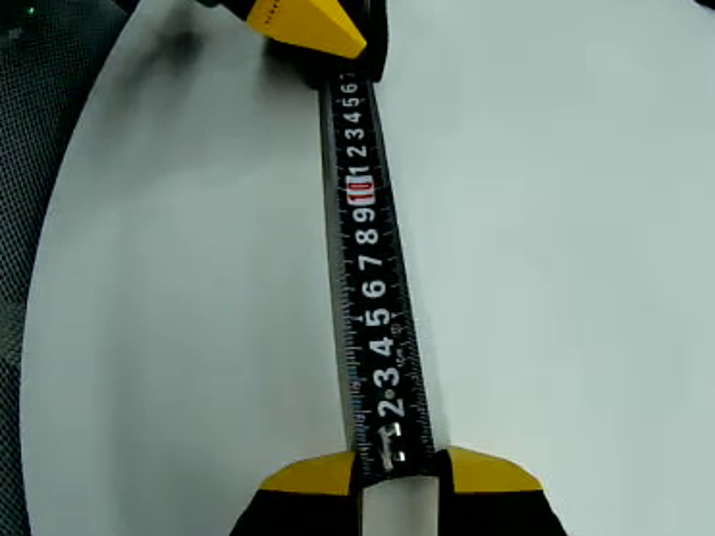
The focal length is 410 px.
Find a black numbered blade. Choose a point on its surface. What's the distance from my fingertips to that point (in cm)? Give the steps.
Where the fingertips would meet: at (413, 434), depth ≈ 12.5 cm
Black numbered blade: at (378, 342), depth ≈ 11.5 cm
Forward = object depth - fingertip depth = 11.5 - 12.5 = -1.0 cm
Right of the fingertips ≈ -1.1 cm
Down from the fingertips ≈ -3.5 cm
Total distance = sqrt(forward^2 + right^2 + down^2) = sqrt((-1.0)^2 + (-1.1)^2 + (-3.5)^2) = 3.8 cm
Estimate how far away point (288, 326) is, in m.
0.140
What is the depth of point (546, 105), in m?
0.181
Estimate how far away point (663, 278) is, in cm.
14.6
